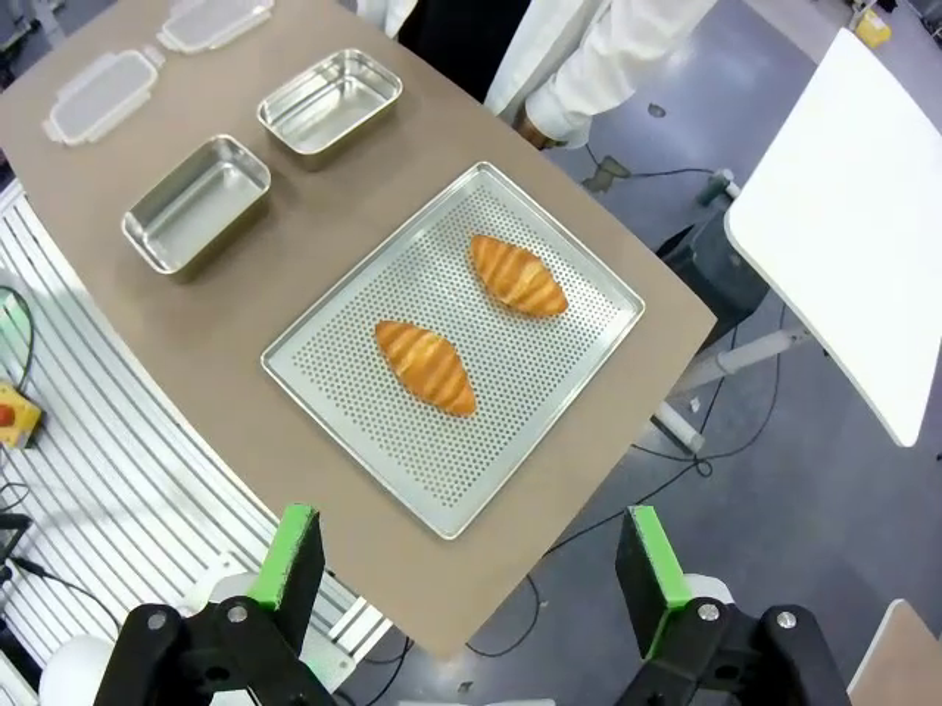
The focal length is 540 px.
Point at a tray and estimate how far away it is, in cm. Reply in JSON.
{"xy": [589, 316], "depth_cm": 68.9}
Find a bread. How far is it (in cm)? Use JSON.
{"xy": [426, 368], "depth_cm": 58.6}
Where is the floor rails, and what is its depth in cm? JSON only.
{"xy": [103, 486], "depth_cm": 64.6}
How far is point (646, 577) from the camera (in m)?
0.107
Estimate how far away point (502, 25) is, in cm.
70.8
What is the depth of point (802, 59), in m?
2.350
